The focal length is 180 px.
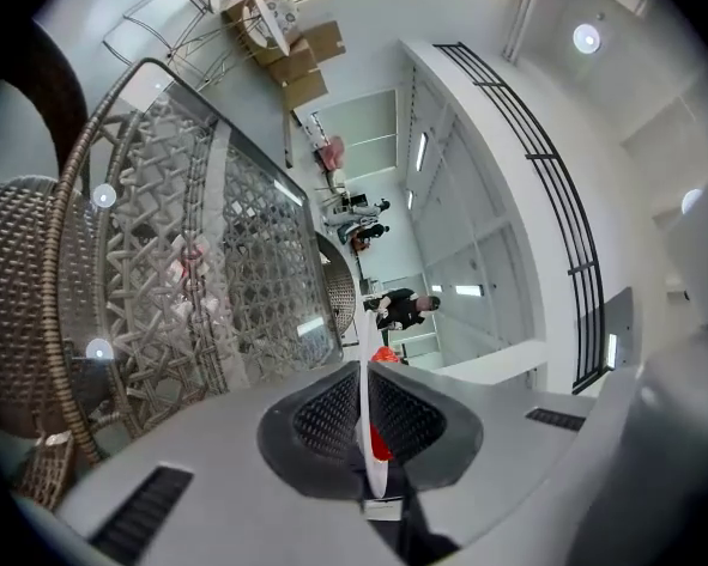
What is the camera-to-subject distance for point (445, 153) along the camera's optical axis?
2590 mm

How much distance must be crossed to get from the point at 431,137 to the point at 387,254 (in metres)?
3.200

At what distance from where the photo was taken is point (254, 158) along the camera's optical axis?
0.332 m

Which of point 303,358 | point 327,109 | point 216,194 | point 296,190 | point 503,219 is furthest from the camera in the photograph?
point 327,109

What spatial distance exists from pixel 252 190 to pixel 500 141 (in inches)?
93.00

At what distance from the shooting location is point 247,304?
273 mm

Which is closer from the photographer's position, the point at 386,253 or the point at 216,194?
the point at 216,194

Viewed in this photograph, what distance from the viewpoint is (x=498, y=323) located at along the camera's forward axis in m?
2.420

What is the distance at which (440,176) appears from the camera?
315.3 centimetres

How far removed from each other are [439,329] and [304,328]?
591.6 cm

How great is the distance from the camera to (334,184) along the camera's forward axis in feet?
15.077

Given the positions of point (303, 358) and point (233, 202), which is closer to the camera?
point (233, 202)

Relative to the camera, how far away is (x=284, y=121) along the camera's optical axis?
2171 millimetres

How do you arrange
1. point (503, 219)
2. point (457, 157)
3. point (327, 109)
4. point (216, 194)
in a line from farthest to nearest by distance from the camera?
point (327, 109), point (457, 157), point (503, 219), point (216, 194)

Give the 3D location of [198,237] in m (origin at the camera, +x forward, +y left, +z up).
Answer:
(0.199, 0.213, 0.060)

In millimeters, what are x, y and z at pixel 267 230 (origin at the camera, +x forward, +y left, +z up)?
(367, 190, 115)

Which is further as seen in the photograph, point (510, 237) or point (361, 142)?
point (361, 142)

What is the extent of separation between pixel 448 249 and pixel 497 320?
2.003 metres

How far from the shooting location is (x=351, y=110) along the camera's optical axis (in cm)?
306.4

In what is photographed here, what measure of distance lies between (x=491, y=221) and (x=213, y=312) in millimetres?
2639

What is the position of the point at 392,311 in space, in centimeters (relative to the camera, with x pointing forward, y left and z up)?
(207.6, -44.7, -33.9)

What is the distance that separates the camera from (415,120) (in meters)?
3.153

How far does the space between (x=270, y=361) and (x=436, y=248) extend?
16.303ft
